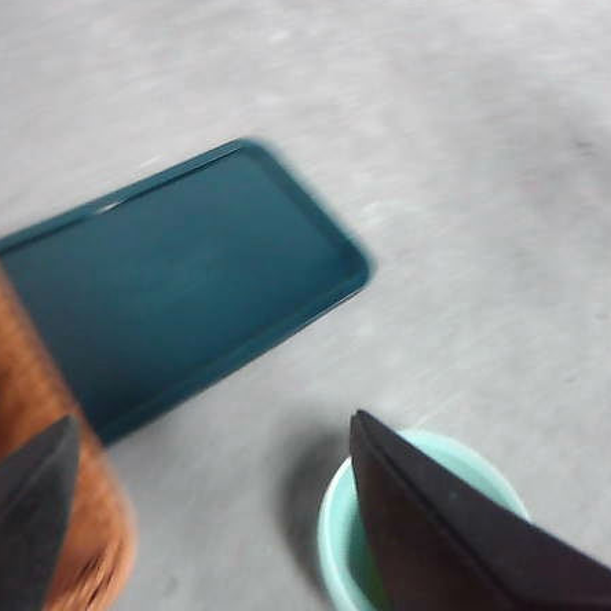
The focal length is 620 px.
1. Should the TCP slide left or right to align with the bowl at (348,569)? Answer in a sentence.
Relative to my fingers, the bowl at (348,569) is on my right.
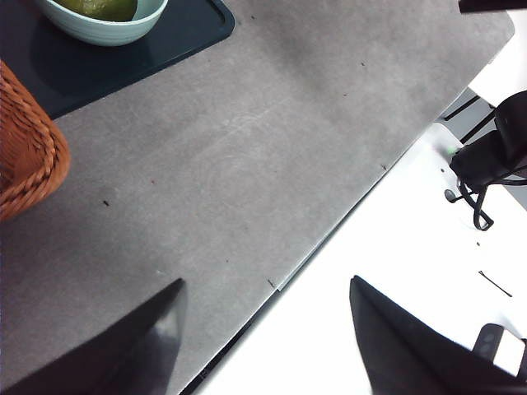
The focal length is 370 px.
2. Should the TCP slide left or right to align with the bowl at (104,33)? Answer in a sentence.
Relative to my fingers, the bowl at (104,33) is on my left.
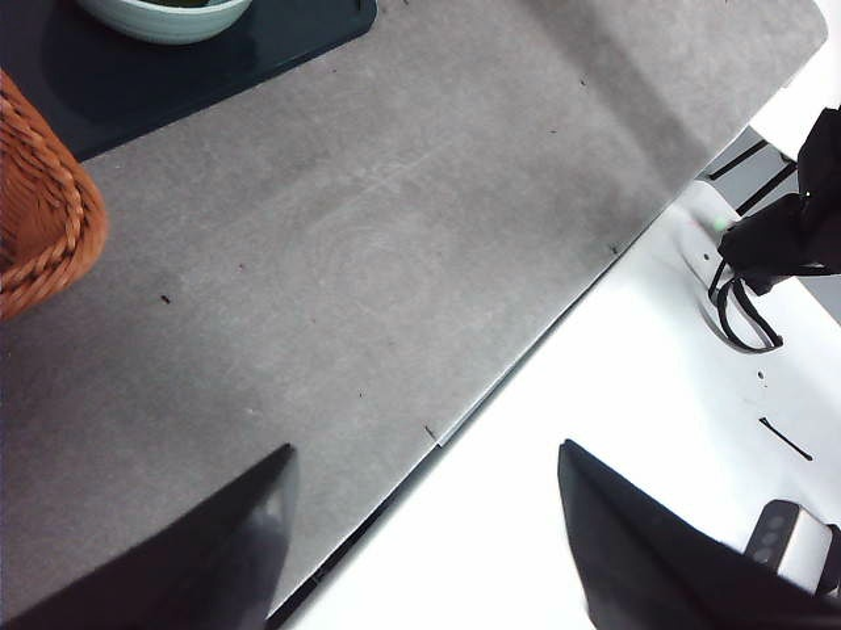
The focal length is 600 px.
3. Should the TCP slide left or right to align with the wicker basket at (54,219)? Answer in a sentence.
Relative to my fingers, the wicker basket at (54,219) is on my left.
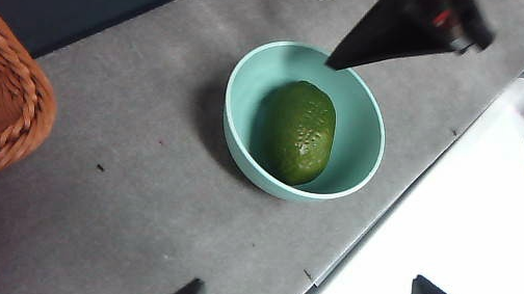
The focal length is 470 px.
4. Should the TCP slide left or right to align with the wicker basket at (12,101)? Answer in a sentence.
Relative to my fingers, the wicker basket at (12,101) is on my left.
